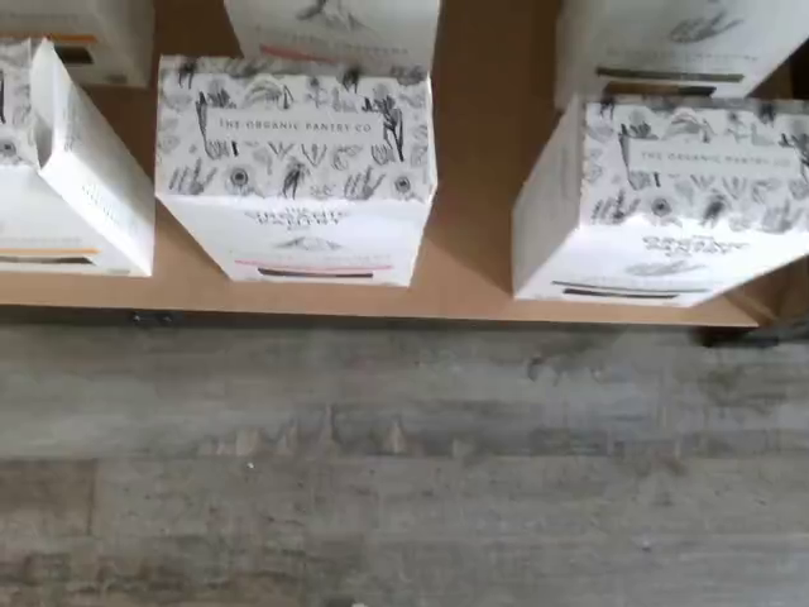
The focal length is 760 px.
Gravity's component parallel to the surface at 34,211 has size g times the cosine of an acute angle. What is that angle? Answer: 1°.
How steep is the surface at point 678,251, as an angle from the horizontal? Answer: 89°.
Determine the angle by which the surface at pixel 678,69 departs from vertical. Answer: 0°.
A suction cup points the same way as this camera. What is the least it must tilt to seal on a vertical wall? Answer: 78°.
